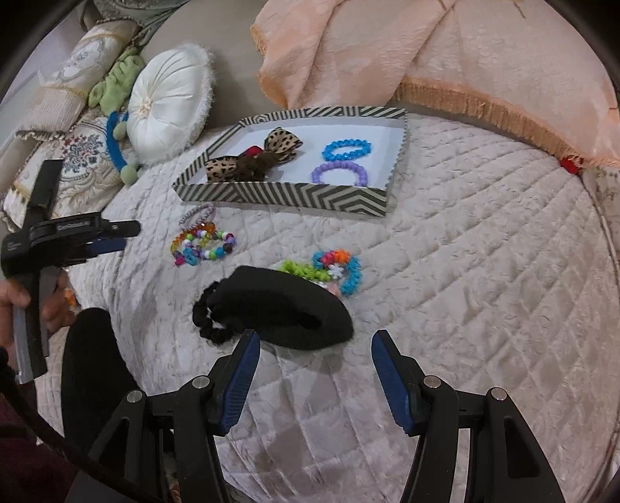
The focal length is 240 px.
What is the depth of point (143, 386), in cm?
18.2
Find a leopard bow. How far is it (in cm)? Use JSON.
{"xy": [250, 166], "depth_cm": 27.6}
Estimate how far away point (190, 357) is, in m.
0.186
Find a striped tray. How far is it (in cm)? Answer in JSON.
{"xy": [287, 185], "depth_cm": 23.4}
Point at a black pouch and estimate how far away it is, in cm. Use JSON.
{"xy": [293, 313], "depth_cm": 14.5}
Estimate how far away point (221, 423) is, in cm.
6.0
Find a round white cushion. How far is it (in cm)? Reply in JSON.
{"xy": [171, 98], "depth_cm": 39.8}
